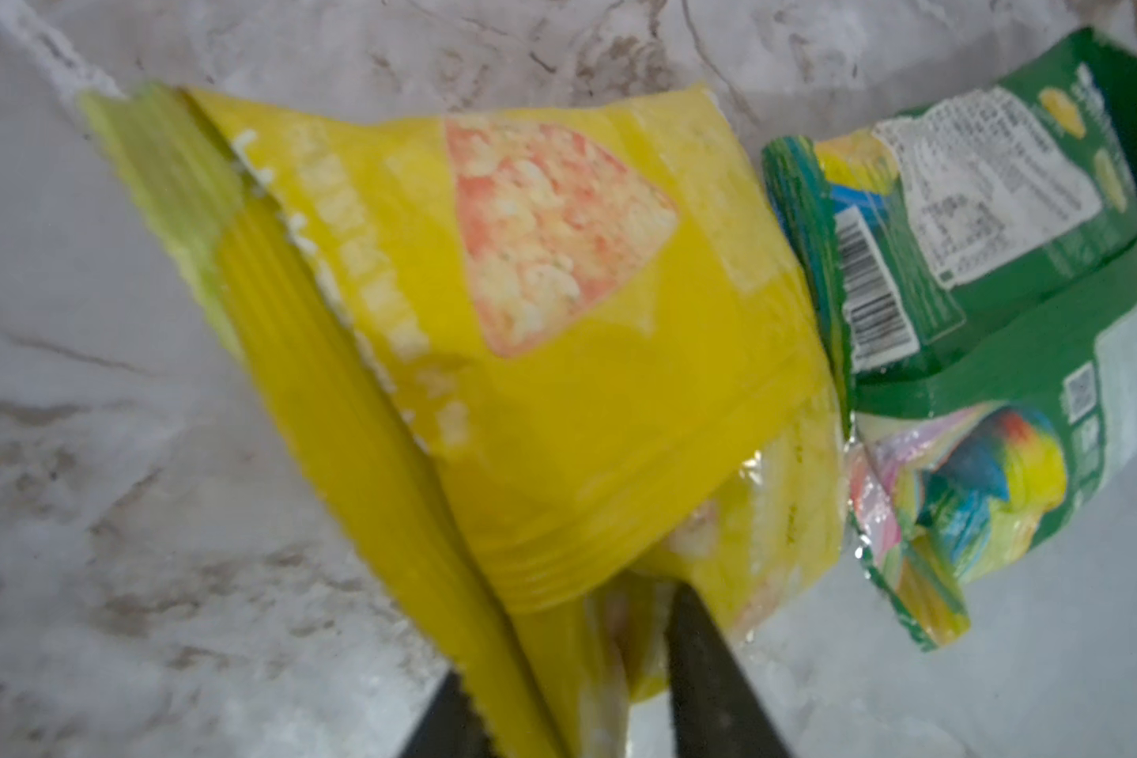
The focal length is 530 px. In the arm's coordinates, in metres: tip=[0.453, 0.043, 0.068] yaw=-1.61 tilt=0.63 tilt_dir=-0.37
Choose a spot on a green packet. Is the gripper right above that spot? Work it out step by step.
Green packet: at (1014, 345)
Where the gripper would land: (555, 541)
Offset right in the image ≈ 0.110 m
Offset up in the image ≈ 0.048 m
Image right, in the arm's axes = (cos(yaw), sin(yaw)) = (cos(-1.61), sin(-1.61)) = (-0.039, -0.999)
Image up, in the arm's axes = (-sin(yaw), cos(yaw)) = (0.999, -0.039)
Move = offset right × image right + offset up × image up = 0.110 × (-0.039, -0.999) + 0.048 × (0.999, -0.039) = (0.044, -0.112) m
Goal = tip + move = (0.453, 0.043) + (0.044, -0.112) = (0.497, -0.069) m
Distance to move = √(0.044² + (-0.112)²) = 0.120 m
Lined up (within 0.02 m)? 0.120 ≥ 0.02, so no
